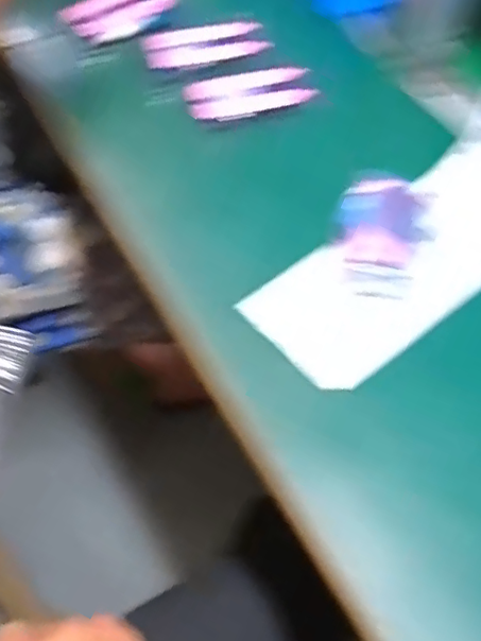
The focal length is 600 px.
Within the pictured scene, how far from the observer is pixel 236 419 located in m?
0.383

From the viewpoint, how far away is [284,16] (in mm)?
666

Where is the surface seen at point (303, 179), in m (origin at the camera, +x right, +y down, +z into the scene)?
(0.068, -0.151, 0.663)

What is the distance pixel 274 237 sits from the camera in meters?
0.673

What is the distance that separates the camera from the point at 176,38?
1.849 ft

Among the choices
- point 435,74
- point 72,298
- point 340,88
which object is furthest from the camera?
point 72,298

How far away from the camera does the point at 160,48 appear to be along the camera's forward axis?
21.65 inches

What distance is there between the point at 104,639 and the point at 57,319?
445 mm

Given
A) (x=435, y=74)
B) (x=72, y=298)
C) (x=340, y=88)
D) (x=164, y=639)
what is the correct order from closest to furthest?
(x=164, y=639) < (x=435, y=74) < (x=340, y=88) < (x=72, y=298)

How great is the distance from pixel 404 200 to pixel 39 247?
16.27 inches

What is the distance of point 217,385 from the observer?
15.24 inches

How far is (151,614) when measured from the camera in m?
0.498

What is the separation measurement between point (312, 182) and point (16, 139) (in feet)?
1.556

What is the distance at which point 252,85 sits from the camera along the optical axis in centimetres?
53.3

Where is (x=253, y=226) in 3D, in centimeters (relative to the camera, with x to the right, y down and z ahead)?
(1.4, -10.2, 66.7)

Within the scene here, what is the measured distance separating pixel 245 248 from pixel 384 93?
0.698 feet

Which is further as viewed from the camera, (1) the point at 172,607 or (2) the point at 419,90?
(2) the point at 419,90

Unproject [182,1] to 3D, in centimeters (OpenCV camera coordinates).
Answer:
(-6.5, -35.5, 70.2)

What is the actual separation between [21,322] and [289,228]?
333 mm

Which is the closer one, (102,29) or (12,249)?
(102,29)

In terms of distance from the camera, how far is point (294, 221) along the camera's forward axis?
674mm

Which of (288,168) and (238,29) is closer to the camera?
(238,29)
